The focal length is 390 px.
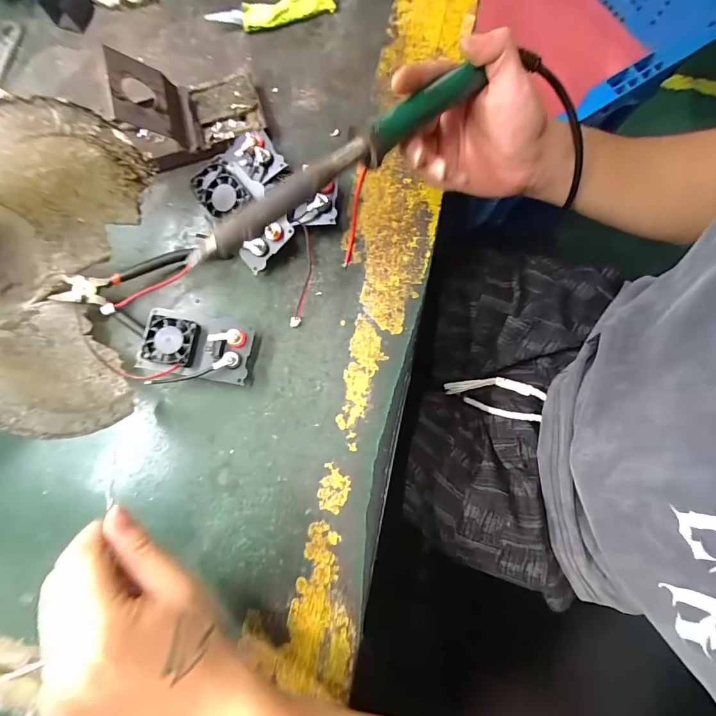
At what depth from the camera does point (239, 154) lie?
366mm

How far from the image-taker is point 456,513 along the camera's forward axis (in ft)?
1.331

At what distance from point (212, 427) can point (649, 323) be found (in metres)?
0.397

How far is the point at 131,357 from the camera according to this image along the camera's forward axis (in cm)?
36.4

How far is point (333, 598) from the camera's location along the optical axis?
1.038 ft

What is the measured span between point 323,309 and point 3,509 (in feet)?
1.061

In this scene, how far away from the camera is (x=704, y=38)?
22.14 inches

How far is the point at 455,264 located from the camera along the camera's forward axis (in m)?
0.495

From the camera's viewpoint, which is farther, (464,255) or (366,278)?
(464,255)

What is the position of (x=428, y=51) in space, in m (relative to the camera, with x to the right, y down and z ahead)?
(0.076, -0.331, 0.419)

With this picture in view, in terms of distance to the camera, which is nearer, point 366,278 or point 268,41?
point 366,278

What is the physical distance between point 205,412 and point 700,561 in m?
0.364

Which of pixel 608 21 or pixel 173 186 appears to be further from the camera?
pixel 608 21

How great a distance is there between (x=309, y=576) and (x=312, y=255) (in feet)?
0.932

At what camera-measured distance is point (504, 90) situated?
0.278 meters

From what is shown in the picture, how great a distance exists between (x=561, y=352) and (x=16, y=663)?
574 millimetres

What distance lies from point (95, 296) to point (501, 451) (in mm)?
423

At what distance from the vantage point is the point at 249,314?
367 millimetres

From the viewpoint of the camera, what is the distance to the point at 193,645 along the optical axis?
215 mm

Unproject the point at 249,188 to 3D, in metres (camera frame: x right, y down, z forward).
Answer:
(-0.098, -0.154, 0.352)

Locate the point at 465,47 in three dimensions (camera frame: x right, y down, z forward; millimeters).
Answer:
(74, -213, 267)

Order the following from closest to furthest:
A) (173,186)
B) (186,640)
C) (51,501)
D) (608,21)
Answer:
(186,640)
(51,501)
(173,186)
(608,21)

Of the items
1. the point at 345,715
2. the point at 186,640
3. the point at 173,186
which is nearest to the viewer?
the point at 186,640
